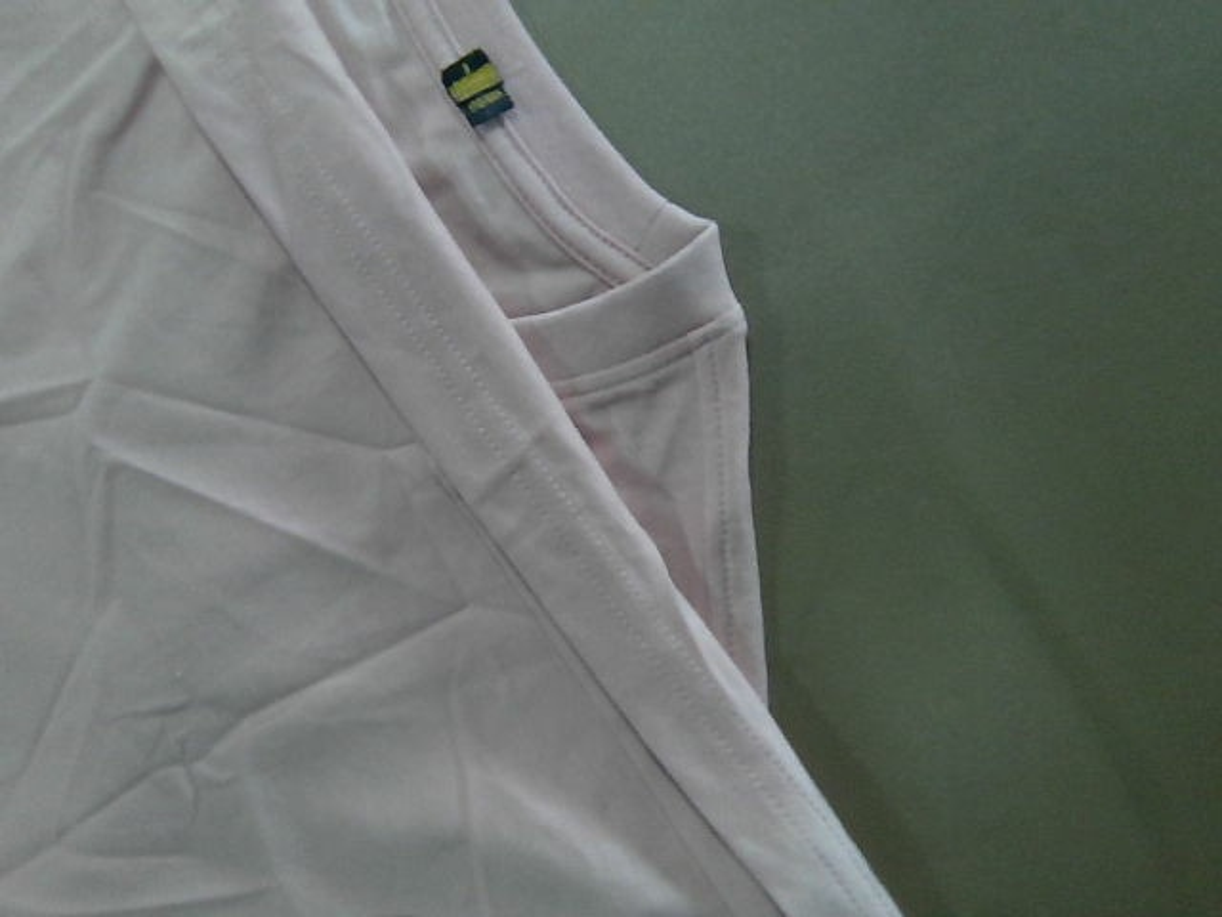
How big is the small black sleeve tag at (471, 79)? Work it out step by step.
Real span ≈ 1.5 cm
Edge pixels: (459, 60), (494, 115)
Span in pixels = √((494 - 459)² + (115 - 60)²) = 65 px
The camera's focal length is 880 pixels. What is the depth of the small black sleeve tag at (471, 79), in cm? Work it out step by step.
Distance = focal length × real span / span in pixels = 880 × 1.5 / 65 = 20.3 cm
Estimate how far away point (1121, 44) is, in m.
0.192
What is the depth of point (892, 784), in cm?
19.7
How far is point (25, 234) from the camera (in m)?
0.218
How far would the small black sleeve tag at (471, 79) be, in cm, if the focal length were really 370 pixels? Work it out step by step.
Distance = focal length × real span / span in pixels = 370 × 1.5 / 65 = 8.5 cm
